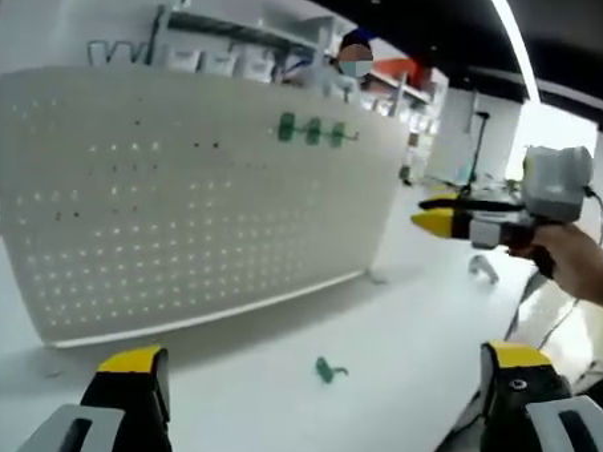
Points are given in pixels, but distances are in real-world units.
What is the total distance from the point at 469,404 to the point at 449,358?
0.106 meters

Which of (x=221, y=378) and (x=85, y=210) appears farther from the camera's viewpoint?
(x=221, y=378)

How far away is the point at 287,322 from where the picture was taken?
0.476 metres

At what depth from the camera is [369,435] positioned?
0.280m

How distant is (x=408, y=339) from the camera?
1.533 feet

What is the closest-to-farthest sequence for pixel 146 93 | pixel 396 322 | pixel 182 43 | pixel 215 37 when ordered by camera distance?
pixel 146 93
pixel 396 322
pixel 182 43
pixel 215 37

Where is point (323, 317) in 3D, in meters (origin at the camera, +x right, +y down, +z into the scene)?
(0.039, 0.168, 0.503)

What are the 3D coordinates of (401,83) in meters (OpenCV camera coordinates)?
(1.316, -1.909, 3.262)

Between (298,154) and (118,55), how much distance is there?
2.560 metres

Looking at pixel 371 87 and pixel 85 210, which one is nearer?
pixel 85 210

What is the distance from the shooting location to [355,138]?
476 mm

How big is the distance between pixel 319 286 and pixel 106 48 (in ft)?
8.801

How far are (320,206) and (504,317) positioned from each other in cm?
54.7

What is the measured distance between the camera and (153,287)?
0.356m

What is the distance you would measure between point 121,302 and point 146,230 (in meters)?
0.118

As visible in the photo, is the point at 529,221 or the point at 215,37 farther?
the point at 215,37

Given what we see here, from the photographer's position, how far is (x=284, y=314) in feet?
1.618

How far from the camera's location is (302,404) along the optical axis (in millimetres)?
321

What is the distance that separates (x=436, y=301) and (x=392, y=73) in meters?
4.197

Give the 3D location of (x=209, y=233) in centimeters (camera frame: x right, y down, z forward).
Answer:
(-12.9, 1.1, 38.1)

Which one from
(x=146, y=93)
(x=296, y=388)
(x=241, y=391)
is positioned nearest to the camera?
(x=146, y=93)

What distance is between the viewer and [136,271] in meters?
0.331

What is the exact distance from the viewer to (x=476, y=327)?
513 millimetres
